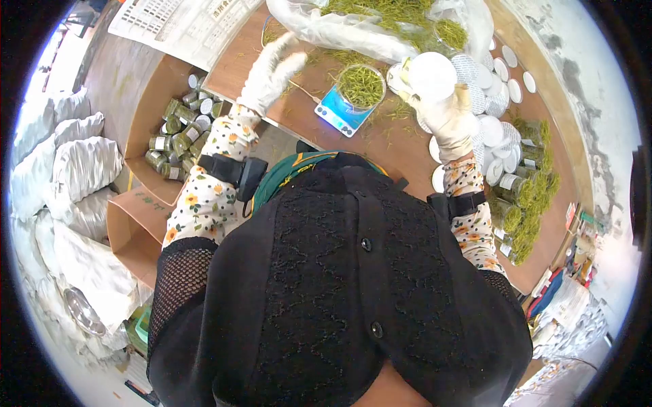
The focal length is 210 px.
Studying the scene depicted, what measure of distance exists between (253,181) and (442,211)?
12.38 inches

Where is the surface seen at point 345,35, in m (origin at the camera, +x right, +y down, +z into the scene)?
(0.038, -0.368, 0.361)

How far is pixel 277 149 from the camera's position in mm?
1242

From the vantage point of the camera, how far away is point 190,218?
0.238 meters

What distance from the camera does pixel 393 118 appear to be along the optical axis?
46.1 centimetres

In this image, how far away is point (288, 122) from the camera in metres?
0.456

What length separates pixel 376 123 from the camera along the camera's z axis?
461mm

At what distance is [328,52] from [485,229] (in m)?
0.507

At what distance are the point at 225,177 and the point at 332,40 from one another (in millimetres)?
378

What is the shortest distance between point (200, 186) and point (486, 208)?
455mm

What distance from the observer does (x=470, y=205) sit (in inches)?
11.77

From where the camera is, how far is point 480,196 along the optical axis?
292 mm

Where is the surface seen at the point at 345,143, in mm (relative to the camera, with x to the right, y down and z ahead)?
(39, -130, 471)

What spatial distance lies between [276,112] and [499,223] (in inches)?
25.77

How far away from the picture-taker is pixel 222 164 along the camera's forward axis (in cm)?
26.9

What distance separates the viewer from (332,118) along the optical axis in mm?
450

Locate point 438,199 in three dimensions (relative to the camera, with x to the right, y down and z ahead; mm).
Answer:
(189, 1, 324)
